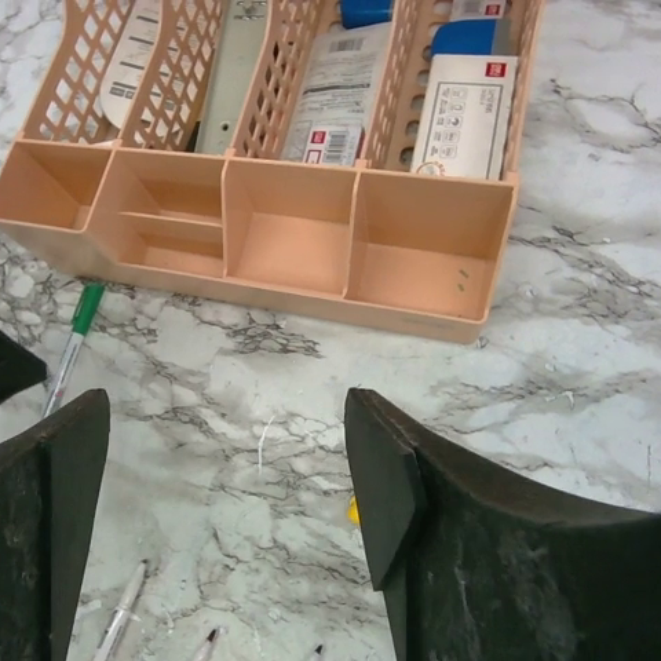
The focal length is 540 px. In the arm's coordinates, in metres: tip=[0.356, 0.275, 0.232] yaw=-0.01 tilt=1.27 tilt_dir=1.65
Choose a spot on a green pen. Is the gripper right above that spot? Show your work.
Green pen: pixel (91, 295)
Going straight down, the gripper lands at: (324, 483)
Offset right in the image ≈ -0.167 m
Offset up in the image ≈ 0.143 m
Image right, in the arm's axes = (cos(yaw), sin(yaw)) = (cos(-0.01), sin(-0.01)) = (1.000, -0.010)
Image up, in the arm's axes = (-sin(yaw), cos(yaw)) = (0.010, 1.000)
Move = offset right * image right + offset up * image up = -0.167 * (1.000, -0.010) + 0.143 * (0.010, 1.000) = (-0.166, 0.145) m
New position = tip + move = (0.356, 0.275) + (-0.166, 0.145) = (0.190, 0.420) m
Length of the move = sqrt((-0.166)^2 + 0.145^2) = 0.220 m
Lined up (within 0.02 m)? 0.220 >= 0.02, so no
